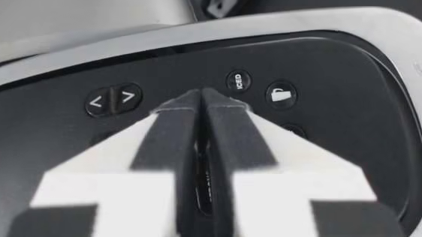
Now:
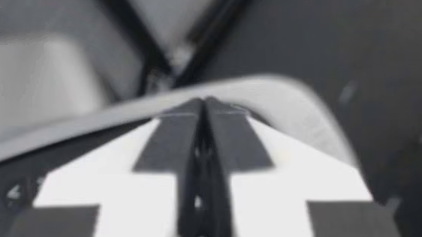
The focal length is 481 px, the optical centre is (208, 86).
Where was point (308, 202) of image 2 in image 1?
on the gripper
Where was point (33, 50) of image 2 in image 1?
out of view
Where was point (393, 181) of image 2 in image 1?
out of view
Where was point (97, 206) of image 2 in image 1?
on the gripper
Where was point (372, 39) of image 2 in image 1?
out of view
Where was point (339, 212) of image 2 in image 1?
on the gripper
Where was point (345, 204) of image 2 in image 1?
on the gripper
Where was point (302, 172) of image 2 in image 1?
on the gripper
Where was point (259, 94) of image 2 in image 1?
[374, 25]
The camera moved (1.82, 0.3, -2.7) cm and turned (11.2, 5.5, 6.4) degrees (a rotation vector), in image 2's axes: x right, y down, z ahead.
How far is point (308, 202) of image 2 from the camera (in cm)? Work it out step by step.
Match in image 1: it moves with the camera, so can't triangulate
Depth ≈ 6.1 cm
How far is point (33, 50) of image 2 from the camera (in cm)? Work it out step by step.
Match in image 1: out of view, so can't triangulate
Depth ≈ 22.9 cm
